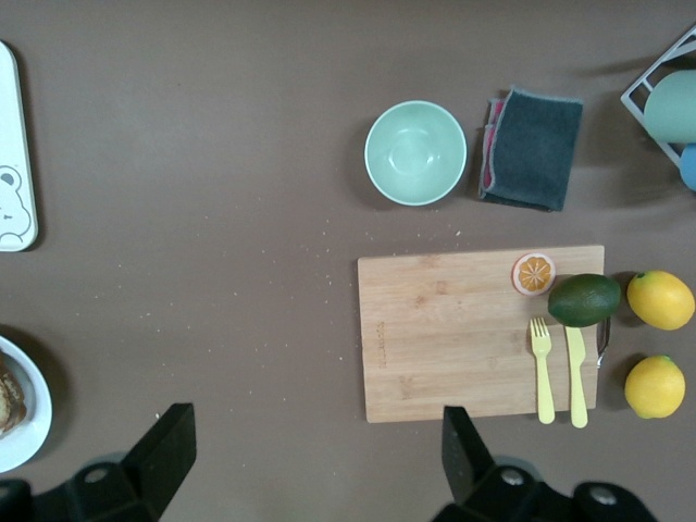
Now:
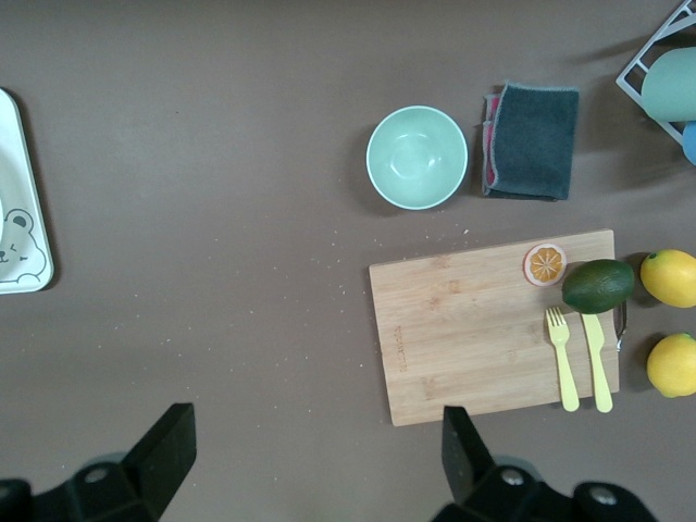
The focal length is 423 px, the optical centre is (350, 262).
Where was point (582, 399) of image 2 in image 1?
[558, 412]
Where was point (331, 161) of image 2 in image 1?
[329, 149]
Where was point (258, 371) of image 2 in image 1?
[236, 354]
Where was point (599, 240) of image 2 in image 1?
[590, 255]
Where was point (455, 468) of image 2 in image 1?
on the gripper
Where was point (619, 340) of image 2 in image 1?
[600, 357]
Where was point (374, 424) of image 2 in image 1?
[348, 419]
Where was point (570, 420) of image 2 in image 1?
[544, 432]
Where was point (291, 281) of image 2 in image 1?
[279, 266]
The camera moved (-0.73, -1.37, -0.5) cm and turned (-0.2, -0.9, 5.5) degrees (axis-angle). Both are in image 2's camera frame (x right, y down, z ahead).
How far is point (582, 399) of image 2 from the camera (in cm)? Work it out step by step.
Match in image 1: (558, 412)
Lens distortion: small
Corrected for the turn = (558, 412) rotated by (0.2, 0.9, -5.5) degrees = (580, 390)
Shift in y = 390 - 399 = -9 px, too small to triangulate
Depth by eye ≈ 61.1 cm
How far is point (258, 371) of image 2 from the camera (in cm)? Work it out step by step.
Match in image 1: (236, 354)
Lens distortion: small
Corrected for the turn = (236, 354) rotated by (0.2, 0.9, -5.5) degrees = (252, 362)
Shift in y = 362 - 371 = -9 px, too small to triangulate
Depth by eye ≈ 60.5 cm
